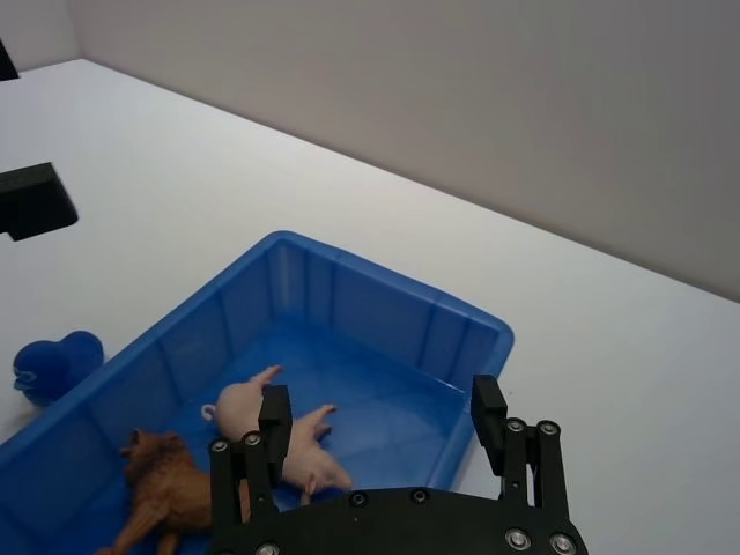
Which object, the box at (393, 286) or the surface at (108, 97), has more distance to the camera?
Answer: the surface at (108, 97)
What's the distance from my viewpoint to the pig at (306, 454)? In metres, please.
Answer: 0.245 m
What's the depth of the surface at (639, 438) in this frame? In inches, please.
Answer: 11.9 in
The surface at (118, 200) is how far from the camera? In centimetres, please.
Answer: 45.8 cm
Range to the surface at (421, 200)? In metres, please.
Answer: 0.500 m
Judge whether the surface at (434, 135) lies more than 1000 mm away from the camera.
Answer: no
